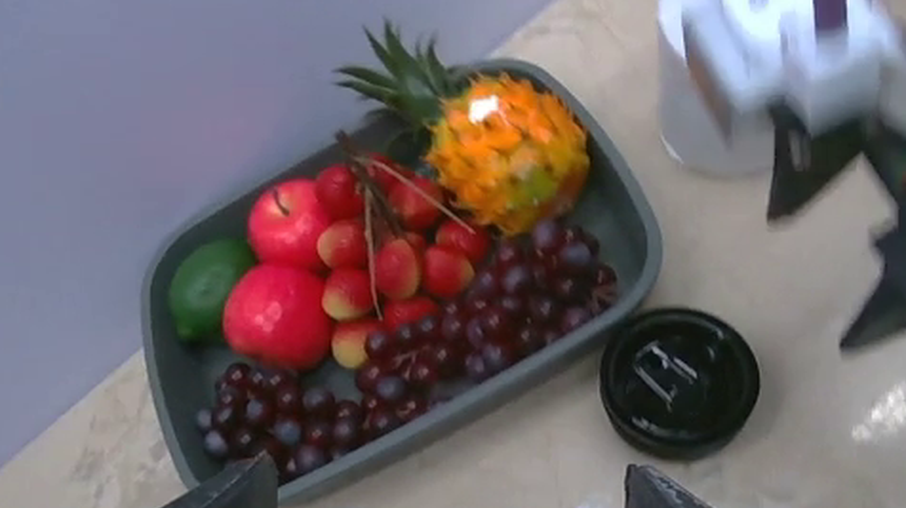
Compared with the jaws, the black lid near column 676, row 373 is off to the right.
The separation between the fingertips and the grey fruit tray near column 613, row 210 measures 41.2 centimetres.
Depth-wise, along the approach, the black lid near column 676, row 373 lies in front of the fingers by 21.1 centimetres.
